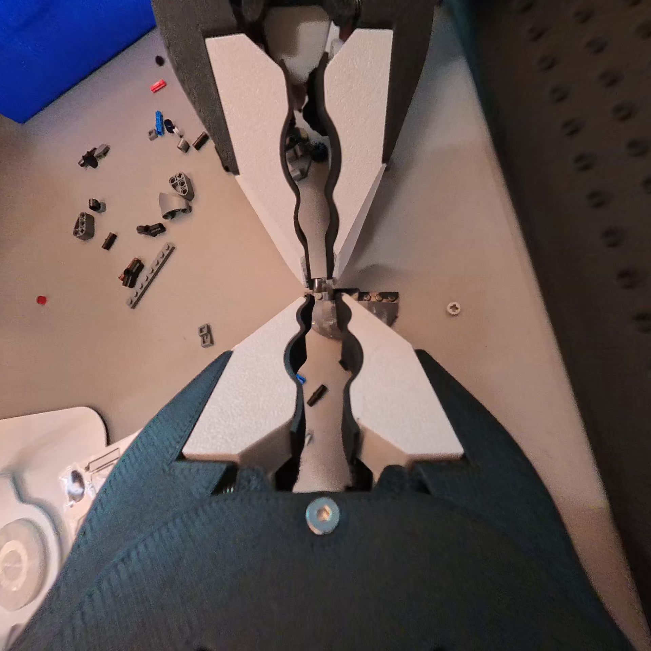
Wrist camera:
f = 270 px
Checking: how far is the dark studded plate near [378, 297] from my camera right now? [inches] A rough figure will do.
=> 7 inches
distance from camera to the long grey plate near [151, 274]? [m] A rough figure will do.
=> 0.23 meters
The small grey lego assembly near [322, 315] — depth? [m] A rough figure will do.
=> 0.18 meters
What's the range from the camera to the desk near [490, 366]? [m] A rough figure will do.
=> 0.16 meters
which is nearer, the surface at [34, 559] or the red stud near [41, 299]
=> the surface at [34, 559]
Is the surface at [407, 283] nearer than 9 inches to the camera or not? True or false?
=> true
